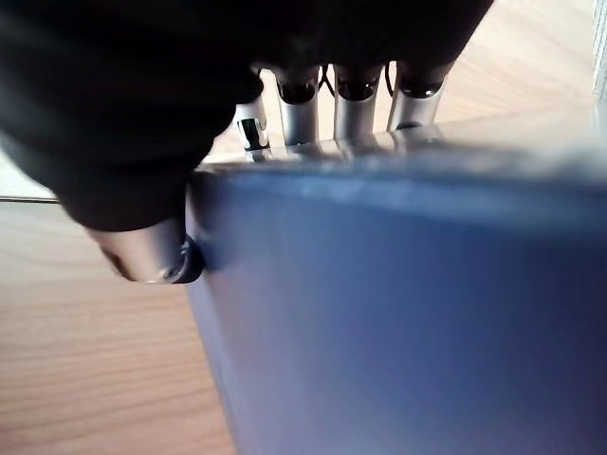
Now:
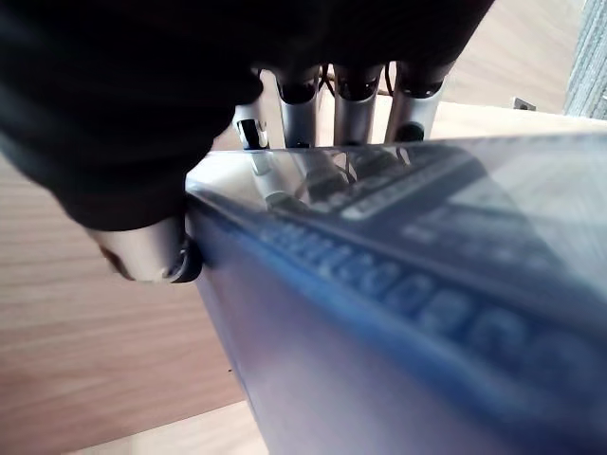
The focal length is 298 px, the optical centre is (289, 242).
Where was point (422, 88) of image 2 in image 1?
on the gripper
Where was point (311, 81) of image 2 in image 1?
on the gripper
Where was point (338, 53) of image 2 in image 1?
on the gripper
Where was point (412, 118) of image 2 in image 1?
on the gripper
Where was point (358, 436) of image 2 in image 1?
out of view
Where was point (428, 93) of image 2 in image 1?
on the gripper
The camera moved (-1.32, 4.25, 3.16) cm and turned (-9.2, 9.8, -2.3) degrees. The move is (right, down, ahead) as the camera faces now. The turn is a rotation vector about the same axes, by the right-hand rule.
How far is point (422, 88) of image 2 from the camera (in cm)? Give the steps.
Same point in image 1: it moves with the camera, so can't triangulate
Estimated depth ≈ 9.8 cm
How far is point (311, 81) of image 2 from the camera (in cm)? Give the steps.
Same point in image 1: it moves with the camera, so can't triangulate
Estimated depth ≈ 12.0 cm
